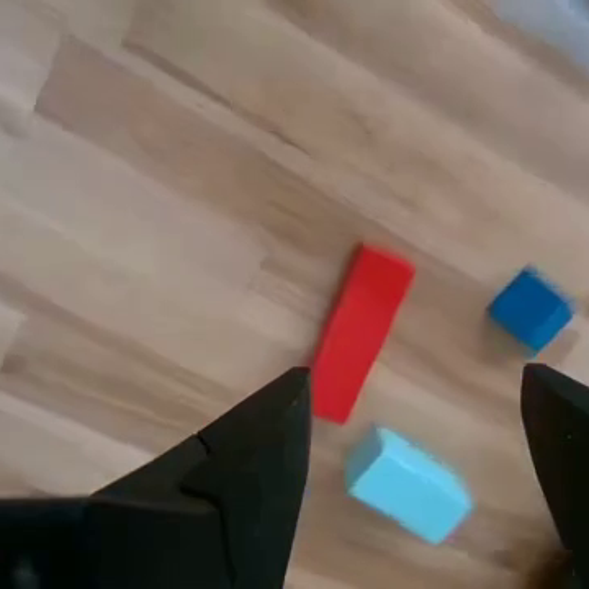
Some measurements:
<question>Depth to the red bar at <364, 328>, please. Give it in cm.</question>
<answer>About 26.2 cm.</answer>
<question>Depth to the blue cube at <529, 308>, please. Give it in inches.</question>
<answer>About 10.8 in.</answer>
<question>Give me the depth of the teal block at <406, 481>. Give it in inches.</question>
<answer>About 10.5 in.</answer>
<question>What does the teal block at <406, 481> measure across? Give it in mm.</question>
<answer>About 43 mm.</answer>
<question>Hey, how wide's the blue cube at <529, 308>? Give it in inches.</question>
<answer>About 1.5 in.</answer>
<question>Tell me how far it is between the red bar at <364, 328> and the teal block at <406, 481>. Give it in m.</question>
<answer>About 0.081 m.</answer>
